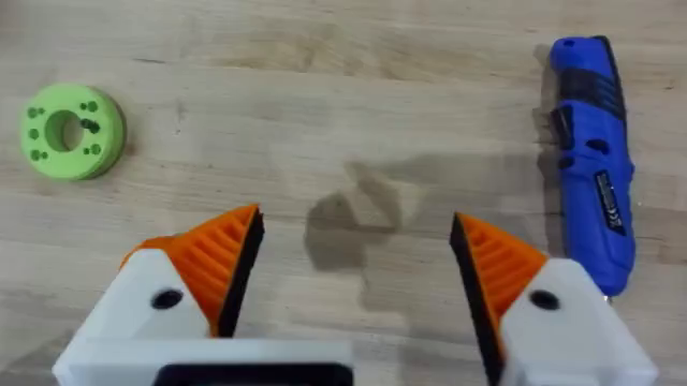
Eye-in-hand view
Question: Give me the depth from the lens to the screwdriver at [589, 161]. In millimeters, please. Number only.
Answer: 302

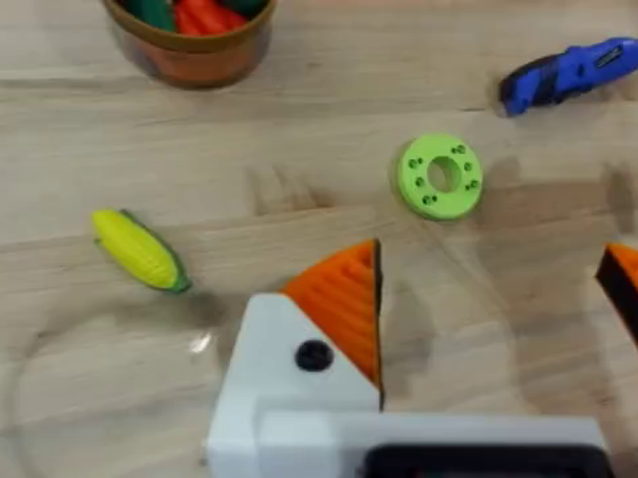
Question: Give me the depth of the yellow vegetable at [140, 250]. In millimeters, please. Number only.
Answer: 380

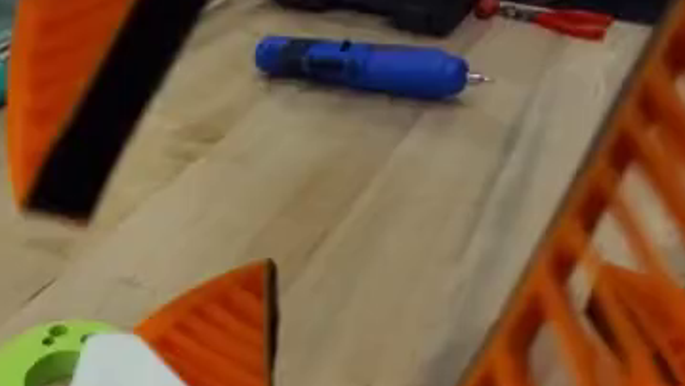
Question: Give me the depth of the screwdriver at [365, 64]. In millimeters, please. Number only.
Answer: 657

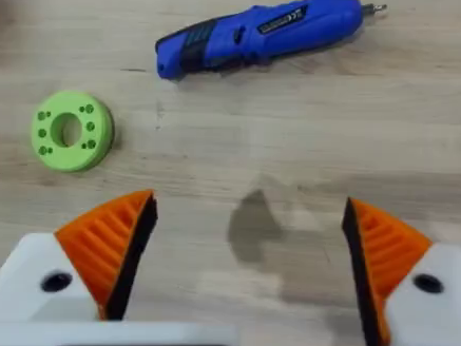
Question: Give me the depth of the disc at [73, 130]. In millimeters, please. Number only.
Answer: 432

